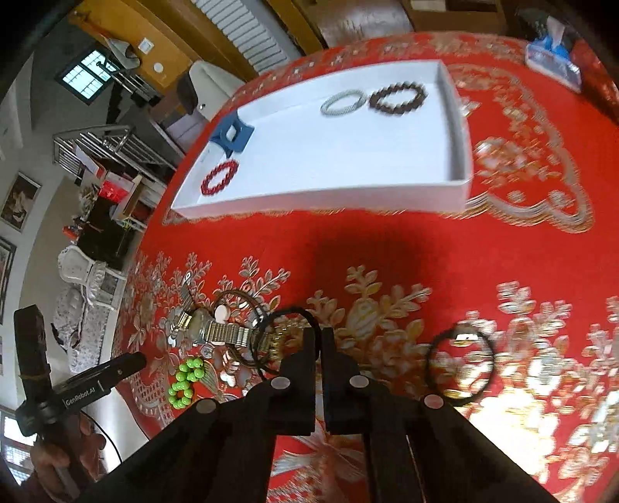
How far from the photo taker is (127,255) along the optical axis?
256.1cm

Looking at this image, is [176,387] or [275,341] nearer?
[275,341]

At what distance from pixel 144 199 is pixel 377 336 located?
10.511ft

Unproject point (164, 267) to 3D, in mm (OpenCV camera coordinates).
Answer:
(-208, -9, 291)

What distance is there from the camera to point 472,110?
0.158 m

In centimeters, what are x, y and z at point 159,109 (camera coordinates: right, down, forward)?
(-68.4, -74.0, 71.1)

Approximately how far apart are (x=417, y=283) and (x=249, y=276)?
5.37 inches

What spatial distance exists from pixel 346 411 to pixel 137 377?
0.327 meters

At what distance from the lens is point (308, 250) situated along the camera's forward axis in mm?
185

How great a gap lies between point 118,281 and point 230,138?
3.201 meters

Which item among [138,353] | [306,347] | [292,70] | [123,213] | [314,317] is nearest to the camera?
[306,347]

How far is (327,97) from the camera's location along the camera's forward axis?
0.264 m

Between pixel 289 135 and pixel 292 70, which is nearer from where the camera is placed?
pixel 289 135

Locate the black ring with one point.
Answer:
[289, 340]

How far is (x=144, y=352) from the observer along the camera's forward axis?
25.4 centimetres

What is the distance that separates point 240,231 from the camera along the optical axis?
0.233m

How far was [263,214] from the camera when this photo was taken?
226 millimetres

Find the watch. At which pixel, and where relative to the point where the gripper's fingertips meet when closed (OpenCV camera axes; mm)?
(217, 329), offset (-82, 11, 60)

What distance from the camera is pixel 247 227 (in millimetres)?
230
